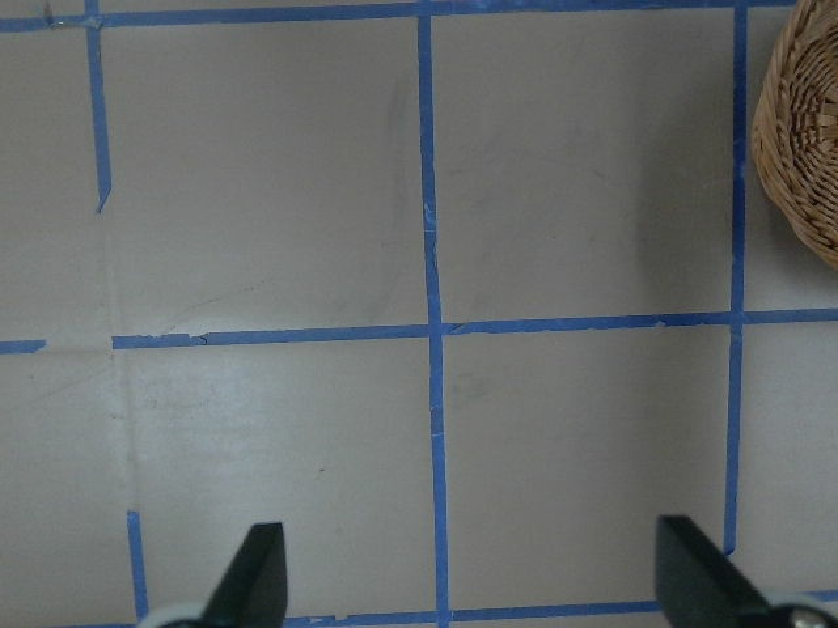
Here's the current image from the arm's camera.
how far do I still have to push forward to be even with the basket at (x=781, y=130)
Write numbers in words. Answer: two hundred forty-five millimetres
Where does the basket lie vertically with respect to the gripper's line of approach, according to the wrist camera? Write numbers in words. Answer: one hundred fifty-six millimetres up
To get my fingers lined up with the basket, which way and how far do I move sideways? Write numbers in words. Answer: two hundred twenty millimetres to the right
